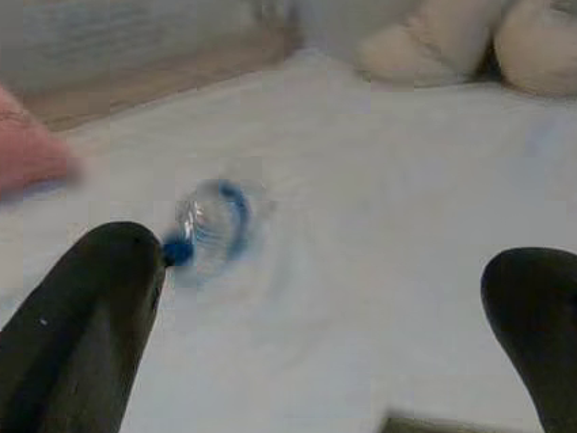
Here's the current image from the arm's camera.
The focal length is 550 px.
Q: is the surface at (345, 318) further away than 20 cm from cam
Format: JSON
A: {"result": true}
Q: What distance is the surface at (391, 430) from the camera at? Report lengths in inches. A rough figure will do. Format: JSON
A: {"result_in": 13}
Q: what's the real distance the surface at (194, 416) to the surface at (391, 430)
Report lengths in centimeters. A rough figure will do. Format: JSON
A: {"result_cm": 12}
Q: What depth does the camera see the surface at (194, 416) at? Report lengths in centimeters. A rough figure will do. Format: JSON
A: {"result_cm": 35}
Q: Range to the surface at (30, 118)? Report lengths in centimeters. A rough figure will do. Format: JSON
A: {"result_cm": 63}
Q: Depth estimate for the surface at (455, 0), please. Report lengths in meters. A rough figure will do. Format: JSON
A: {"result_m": 1.03}
